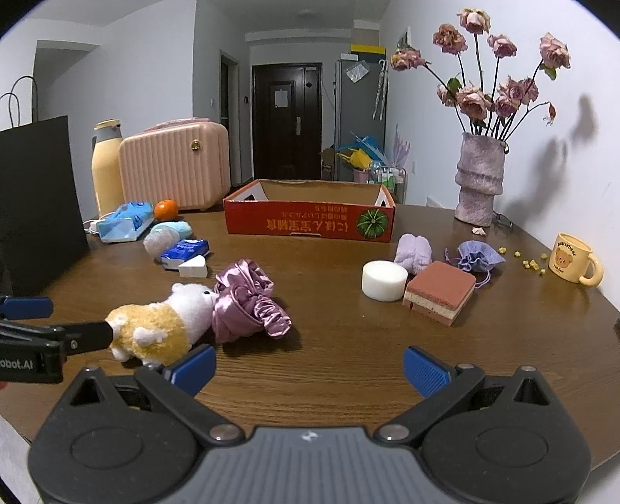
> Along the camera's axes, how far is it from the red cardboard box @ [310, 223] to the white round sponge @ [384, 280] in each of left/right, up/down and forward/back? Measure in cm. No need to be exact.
right by 9 centimeters, then down by 10 centimeters, then back by 18 centimeters
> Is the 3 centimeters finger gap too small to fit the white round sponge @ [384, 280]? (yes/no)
yes
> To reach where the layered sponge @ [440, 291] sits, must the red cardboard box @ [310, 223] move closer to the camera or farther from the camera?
closer
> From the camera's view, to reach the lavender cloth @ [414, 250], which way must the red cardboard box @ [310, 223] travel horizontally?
right
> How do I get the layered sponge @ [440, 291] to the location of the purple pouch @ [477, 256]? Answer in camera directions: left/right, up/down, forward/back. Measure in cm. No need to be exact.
right by 10 centimeters, then up by 5 centimeters, then forward by 6 centimeters
